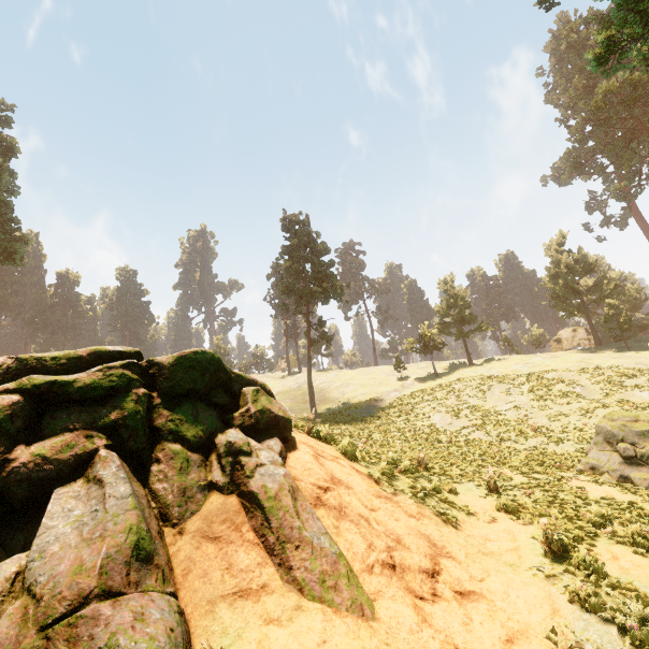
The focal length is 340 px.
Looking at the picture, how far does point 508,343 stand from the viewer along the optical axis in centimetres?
5410

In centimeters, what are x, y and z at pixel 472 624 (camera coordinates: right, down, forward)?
(279, 566, 649)

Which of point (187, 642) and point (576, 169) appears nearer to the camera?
point (187, 642)

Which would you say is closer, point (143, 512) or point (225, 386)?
point (143, 512)

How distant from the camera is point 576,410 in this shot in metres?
23.4

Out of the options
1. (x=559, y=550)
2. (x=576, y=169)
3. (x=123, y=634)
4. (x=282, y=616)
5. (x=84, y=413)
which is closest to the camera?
(x=123, y=634)

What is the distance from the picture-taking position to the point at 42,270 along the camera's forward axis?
7852cm

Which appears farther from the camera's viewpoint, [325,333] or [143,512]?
[325,333]

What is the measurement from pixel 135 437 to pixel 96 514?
1.81 metres

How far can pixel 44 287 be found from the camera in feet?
235

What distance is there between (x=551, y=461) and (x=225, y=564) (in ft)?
56.6

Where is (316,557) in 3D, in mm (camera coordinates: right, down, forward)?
(-140, 4274, 6364)

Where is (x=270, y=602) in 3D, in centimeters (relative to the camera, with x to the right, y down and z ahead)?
(-88, 456, 571)

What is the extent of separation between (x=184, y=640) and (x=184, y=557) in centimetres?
163

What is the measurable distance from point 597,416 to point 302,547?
23925 mm

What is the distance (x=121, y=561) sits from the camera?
501cm

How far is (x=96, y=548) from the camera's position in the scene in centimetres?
509

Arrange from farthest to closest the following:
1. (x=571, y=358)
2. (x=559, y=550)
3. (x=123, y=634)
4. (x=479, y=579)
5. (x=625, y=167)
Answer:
(x=625, y=167), (x=571, y=358), (x=559, y=550), (x=479, y=579), (x=123, y=634)

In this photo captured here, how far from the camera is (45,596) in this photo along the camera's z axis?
4.57 metres

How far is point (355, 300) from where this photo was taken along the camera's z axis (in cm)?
7886

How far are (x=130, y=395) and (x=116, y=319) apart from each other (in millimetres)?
81613

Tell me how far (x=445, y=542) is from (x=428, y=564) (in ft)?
3.85

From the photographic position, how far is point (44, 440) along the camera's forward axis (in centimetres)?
675
